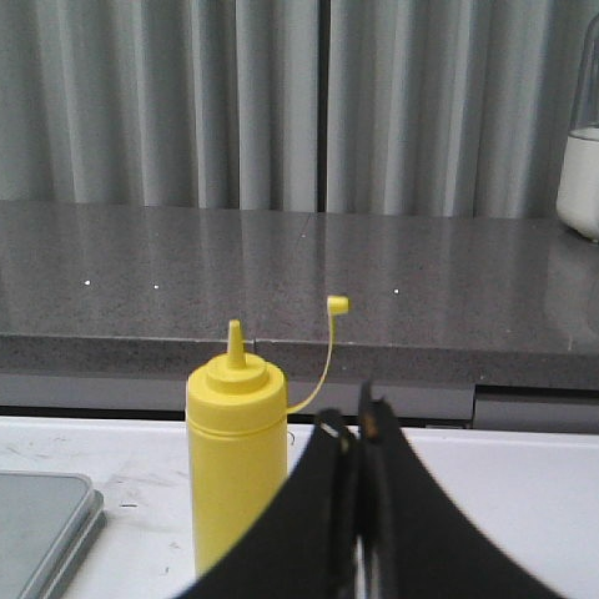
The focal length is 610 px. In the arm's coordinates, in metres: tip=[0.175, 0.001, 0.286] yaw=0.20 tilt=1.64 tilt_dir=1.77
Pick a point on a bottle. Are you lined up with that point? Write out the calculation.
Bottle: at (238, 389)
Where the gripper would land if it went straight down: below the picture
Gap right in the picture ≈ -0.071 m
Gap up in the picture ≈ 0.230 m
Picture right, in the arm's axes = (cos(yaw), sin(yaw)) = (cos(0.20), sin(0.20)) = (0.980, 0.199)
Picture up, in the arm's axes = (-sin(yaw), cos(yaw)) = (-0.199, 0.980)
Move = gap right × picture right + gap up × picture up = -0.071 × (0.980, 0.199) + 0.230 × (-0.199, 0.980) = (-0.115, 0.211) m
New position = tip + move = (0.175, 0.001) + (-0.115, 0.211) = (0.060, 0.212) m
Distance to move = √((-0.115)² + 0.211²) = 0.240 m
Lined up (within 0.02 m)? 0.240 ≥ 0.02, so no
